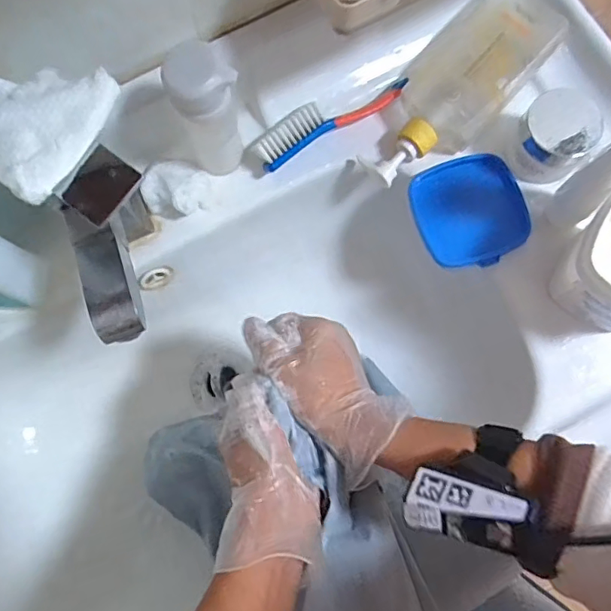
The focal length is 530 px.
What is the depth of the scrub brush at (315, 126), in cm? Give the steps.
Opposite edges: (261, 160), (406, 78)
Physical size across the line of sight ≈ 14.8 cm
Size in pixels = √((406 − 261)² + (160 − 78)²) = 167 px
Depth = focal length × physical size ÷ size in pixels = 530 × 14.8 ÷ 167 = 47.0 cm
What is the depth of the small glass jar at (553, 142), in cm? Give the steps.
Opposite edges: (581, 92), (520, 180)
Physical size across the line of sight ≈ 9.3 cm
Size in pixels = √((581 − 520)² + (180 − 92)²) = 107 px
Depth = focal length × physical size ÷ size in pixels = 530 × 9.3 ÷ 107 = 46.1 cm
